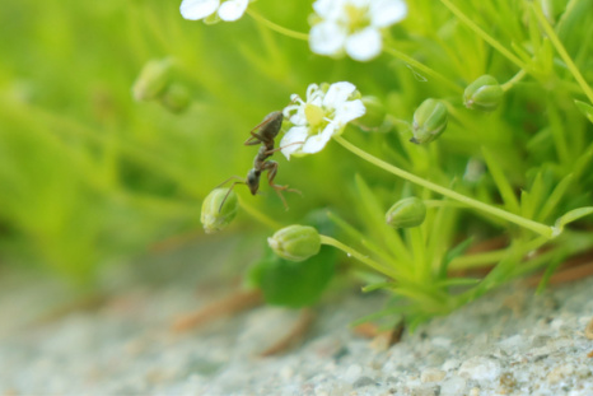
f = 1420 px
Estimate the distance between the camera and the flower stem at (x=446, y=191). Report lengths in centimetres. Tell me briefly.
Looks like 8.5 cm.
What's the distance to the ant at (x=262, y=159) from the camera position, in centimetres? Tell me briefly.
About 9.3 cm.
